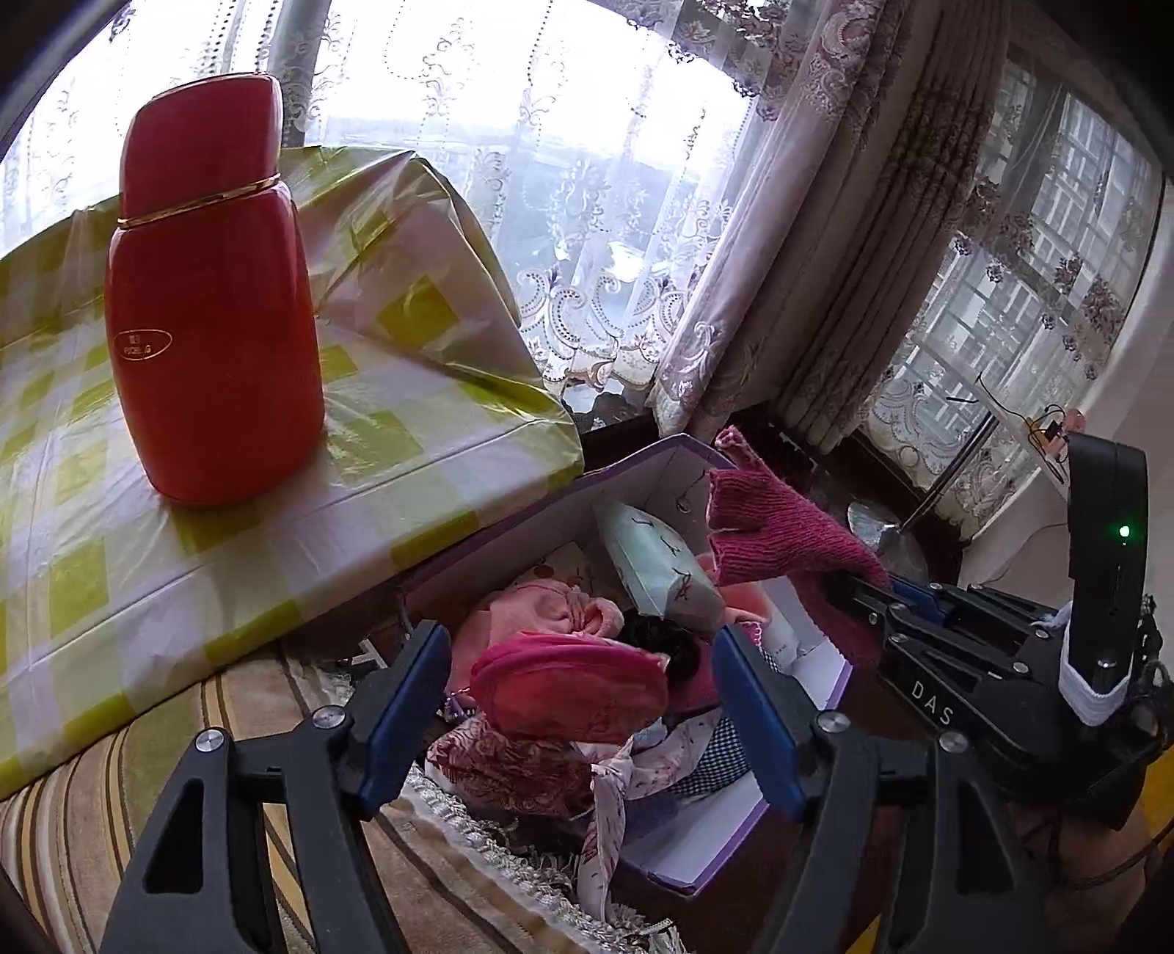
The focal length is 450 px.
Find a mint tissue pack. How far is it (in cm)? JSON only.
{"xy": [654, 566], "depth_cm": 32.4}
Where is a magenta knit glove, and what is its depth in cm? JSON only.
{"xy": [778, 529], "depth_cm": 18.8}
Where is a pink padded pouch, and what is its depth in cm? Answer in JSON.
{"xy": [573, 687], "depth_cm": 15.1}
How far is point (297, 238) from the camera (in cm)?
17.0
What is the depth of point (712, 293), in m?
1.00
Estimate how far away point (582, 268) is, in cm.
89.1
